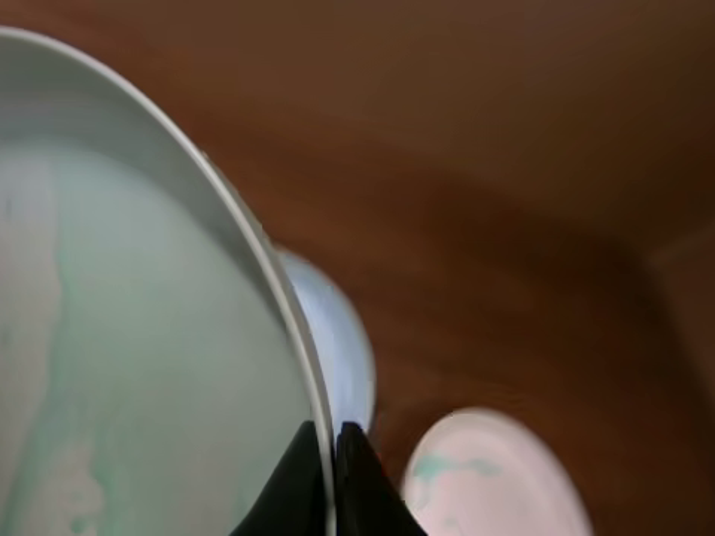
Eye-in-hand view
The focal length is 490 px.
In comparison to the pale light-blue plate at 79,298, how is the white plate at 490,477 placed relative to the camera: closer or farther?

Farther.

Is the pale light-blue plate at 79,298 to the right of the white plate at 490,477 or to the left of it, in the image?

Left.

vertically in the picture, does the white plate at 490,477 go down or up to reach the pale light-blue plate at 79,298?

Up.

